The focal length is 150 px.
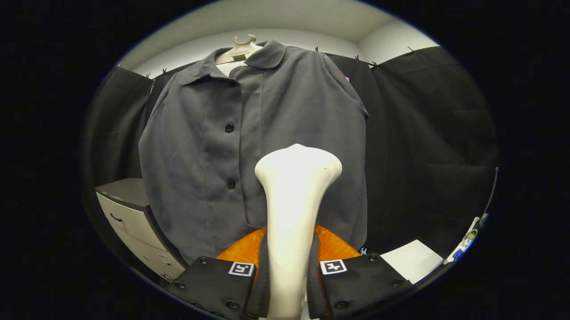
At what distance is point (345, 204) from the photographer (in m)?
0.19

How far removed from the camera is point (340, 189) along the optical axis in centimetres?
19.2

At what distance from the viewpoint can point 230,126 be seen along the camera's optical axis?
20.0cm

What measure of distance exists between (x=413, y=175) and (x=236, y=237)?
1.05 metres

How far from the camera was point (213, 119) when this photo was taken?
200 mm

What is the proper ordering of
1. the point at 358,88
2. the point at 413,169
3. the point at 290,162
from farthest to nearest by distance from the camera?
the point at 358,88 > the point at 413,169 > the point at 290,162

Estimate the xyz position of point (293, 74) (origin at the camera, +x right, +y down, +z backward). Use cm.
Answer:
(1.0, -18.7, -21.2)

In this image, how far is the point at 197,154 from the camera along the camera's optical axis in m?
0.20

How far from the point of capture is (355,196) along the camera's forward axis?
187 mm

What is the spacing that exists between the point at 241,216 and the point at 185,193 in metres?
0.11

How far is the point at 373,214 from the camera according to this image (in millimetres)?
883

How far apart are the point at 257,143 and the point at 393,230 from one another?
47.21 inches

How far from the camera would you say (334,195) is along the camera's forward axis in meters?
0.20

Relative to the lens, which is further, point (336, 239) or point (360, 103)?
point (360, 103)

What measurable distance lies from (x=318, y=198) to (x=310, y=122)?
136 mm

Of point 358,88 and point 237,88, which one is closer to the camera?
point 237,88

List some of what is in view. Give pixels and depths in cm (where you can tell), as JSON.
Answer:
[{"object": "black cloth wall", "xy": [427, 146]}, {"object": "grey collared button-front shirt", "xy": [249, 146], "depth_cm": 20.5}, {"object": "pale hanger", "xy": [240, 50]}, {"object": "cream-white plastic garment steamer", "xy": [294, 209], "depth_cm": 11.3}]

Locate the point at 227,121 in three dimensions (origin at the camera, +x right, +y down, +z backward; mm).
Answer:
(-92, -79, -201)
